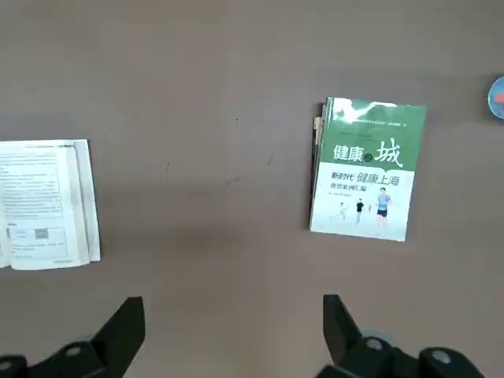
**Would you mind estimating how wide the book seen at x=372, y=138 is? [centimeters]**
17.4

**What's the camera's distance to the book seen at x=372, y=138? [centimeters]**
52.9

